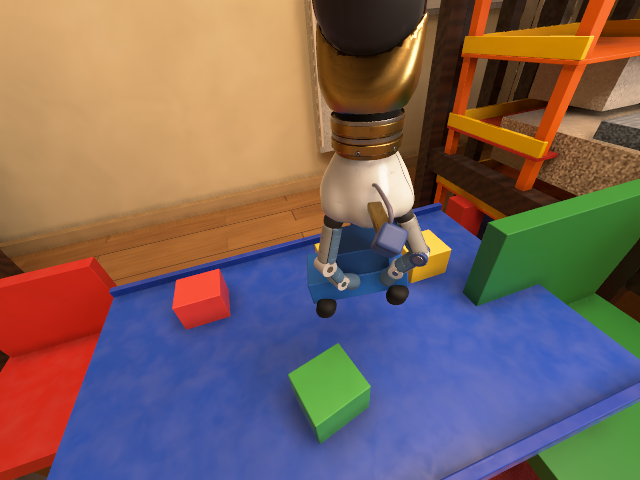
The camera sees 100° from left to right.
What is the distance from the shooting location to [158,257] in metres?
1.585

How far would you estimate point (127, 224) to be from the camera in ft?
5.927

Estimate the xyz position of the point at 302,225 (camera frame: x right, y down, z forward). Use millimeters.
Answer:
(-111, -92, 1723)

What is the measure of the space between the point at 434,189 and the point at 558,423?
128.2 centimetres

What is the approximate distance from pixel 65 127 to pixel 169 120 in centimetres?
51.7

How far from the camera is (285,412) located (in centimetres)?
41.9

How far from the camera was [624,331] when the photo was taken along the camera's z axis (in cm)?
63.1

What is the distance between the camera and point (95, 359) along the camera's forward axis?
1.698 feet

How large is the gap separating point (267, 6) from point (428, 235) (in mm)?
1571

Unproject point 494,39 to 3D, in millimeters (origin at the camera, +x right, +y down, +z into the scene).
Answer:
(573, -658, 890)

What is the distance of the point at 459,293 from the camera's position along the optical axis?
570 millimetres

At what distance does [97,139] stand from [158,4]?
0.781m

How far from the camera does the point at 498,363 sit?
1.481ft

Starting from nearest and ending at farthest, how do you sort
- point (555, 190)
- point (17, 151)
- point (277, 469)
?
point (277, 469)
point (555, 190)
point (17, 151)

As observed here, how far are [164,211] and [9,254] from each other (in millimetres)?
937

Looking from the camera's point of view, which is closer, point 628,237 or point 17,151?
point 628,237

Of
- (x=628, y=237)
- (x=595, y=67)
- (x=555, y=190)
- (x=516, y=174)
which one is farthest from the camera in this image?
(x=516, y=174)

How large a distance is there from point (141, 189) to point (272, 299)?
5.383ft

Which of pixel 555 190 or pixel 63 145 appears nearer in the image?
pixel 555 190

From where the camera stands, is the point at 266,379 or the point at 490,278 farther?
the point at 490,278

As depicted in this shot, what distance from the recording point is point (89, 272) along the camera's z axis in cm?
72.2

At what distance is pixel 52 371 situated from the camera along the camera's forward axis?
756mm

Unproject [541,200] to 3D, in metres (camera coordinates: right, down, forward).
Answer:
(0.722, -0.129, 0.884)
